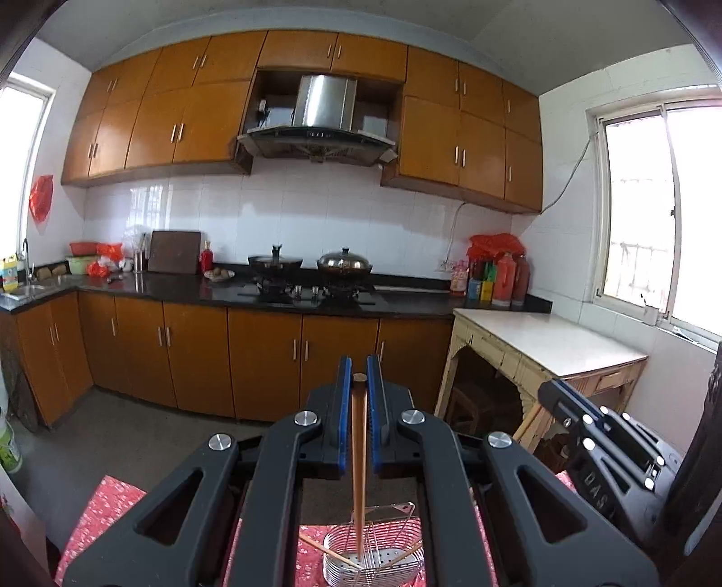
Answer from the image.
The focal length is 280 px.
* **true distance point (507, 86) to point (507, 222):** 1.11 metres
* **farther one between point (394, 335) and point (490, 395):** Point (394, 335)
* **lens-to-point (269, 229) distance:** 1.73 metres
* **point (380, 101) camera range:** 1.62 metres
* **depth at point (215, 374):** 1.29 metres
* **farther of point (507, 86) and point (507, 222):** Point (507, 222)
